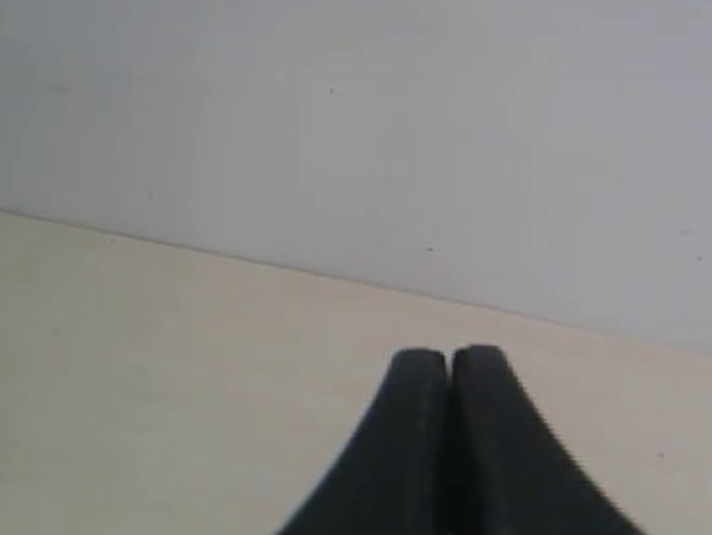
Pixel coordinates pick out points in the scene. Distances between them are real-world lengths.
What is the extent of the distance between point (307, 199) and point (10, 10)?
0.281m

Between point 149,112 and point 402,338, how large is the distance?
0.275 meters

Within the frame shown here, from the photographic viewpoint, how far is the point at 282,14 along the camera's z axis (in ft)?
2.333

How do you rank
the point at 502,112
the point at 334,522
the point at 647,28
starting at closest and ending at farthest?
the point at 334,522 → the point at 647,28 → the point at 502,112

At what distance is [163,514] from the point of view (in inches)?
21.94

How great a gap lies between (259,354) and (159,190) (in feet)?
0.635

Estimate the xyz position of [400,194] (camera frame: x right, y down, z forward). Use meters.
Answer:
(0.035, -0.058, 0.751)

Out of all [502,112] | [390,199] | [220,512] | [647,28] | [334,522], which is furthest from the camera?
[390,199]

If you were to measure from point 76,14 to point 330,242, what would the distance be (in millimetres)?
271

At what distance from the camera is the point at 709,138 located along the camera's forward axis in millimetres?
662

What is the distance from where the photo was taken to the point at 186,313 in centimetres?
74.3

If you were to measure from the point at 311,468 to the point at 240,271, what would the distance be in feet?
0.819

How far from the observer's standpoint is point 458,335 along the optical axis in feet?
2.441

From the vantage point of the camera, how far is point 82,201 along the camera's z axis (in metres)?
0.838

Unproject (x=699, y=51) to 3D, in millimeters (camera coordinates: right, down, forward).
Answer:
(239, -150, 637)

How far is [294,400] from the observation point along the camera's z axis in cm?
65.6

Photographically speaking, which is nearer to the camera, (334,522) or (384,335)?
(334,522)

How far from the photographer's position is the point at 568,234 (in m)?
0.727

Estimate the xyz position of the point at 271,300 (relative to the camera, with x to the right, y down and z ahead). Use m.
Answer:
(-0.067, 0.025, 0.770)

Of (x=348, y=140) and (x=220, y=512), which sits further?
(x=348, y=140)

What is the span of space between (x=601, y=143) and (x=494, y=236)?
0.114 m

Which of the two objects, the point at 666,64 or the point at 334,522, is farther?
the point at 666,64

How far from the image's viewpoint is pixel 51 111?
0.806 m
